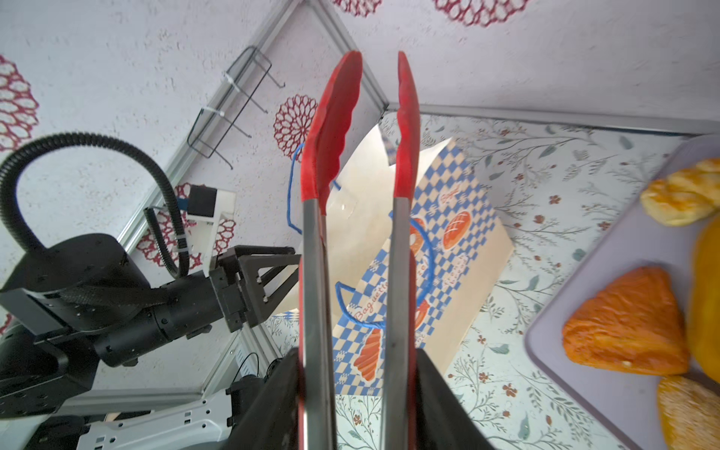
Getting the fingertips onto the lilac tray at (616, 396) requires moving 316 mm right, 229 mm down and 116 mm forward.
